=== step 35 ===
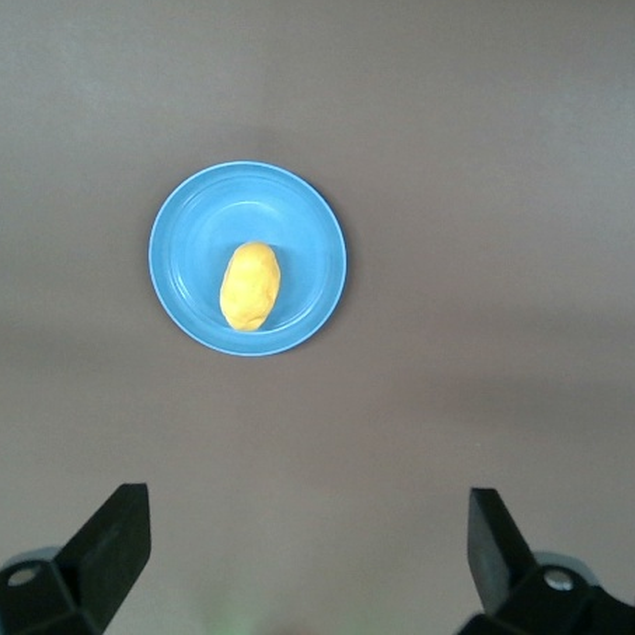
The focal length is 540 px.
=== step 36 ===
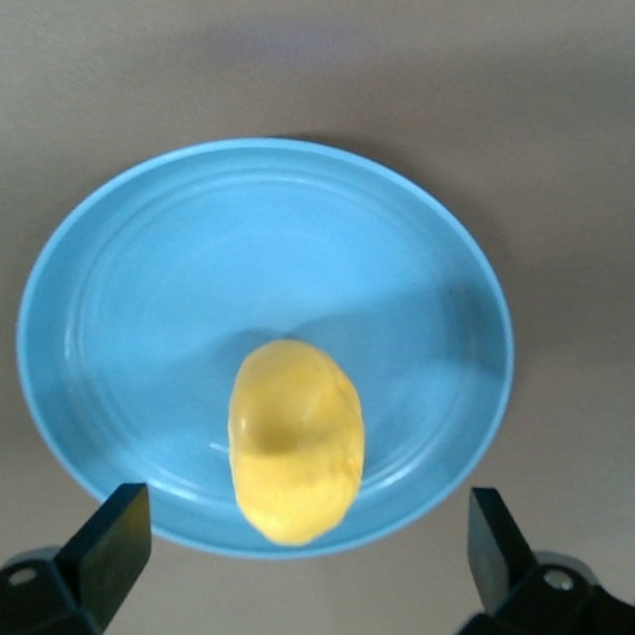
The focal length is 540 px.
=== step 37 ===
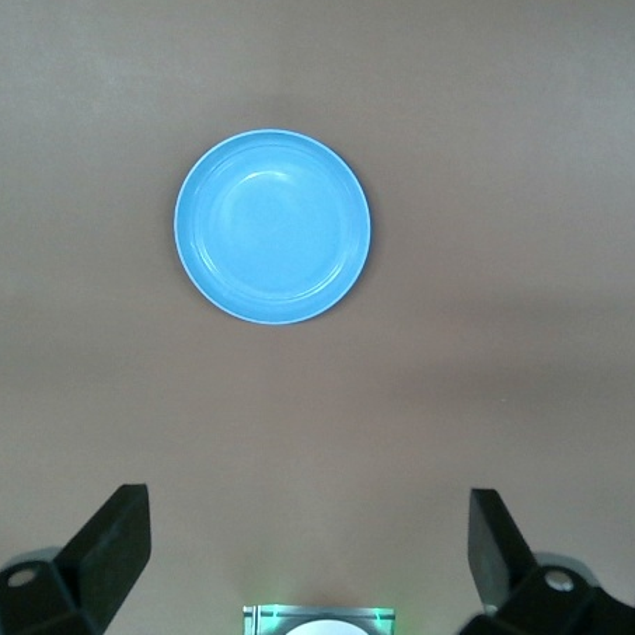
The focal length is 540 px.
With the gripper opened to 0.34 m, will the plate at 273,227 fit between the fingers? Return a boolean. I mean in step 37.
true
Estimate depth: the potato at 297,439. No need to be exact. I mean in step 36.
Measured from the camera, the potato at 297,439 is 0.20 m away.
